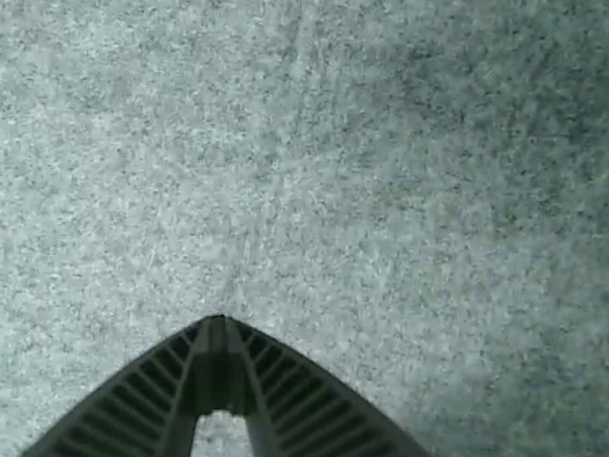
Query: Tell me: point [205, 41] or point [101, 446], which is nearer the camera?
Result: point [101, 446]
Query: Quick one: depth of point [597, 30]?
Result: 20.6 centimetres
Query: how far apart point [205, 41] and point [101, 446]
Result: 15.0 centimetres
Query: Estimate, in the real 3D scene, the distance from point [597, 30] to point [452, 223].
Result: 7.6 centimetres
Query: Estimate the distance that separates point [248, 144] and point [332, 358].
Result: 8.5 centimetres
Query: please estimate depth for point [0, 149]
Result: 21.2 centimetres
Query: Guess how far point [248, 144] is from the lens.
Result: 21.3 centimetres
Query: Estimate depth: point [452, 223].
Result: 22.0 centimetres
